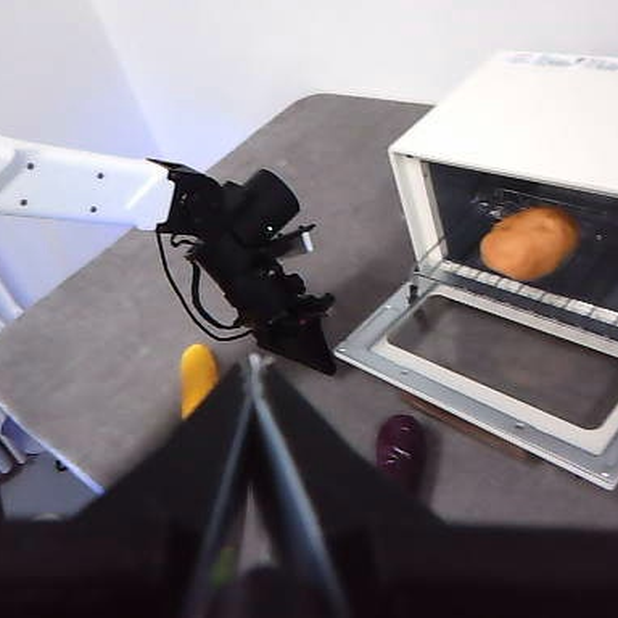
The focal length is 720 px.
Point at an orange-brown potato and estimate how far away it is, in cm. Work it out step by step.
Location: (528, 242)
Endpoints: (483, 264), (577, 223)
Apparent span = √((577 − 483)² + (264 − 223)²) = 103 px
Physical span ≈ 9.4 cm
Distance = focal length × physical span ÷ apparent span = 720 × 9.4 ÷ 103 = 65.7 cm
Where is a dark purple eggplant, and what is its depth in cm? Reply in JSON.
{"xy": [399, 444], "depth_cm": 65.6}
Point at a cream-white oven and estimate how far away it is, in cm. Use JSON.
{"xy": [601, 121], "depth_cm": 65.3}
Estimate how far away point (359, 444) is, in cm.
71.7
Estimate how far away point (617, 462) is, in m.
0.59
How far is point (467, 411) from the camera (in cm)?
67.7
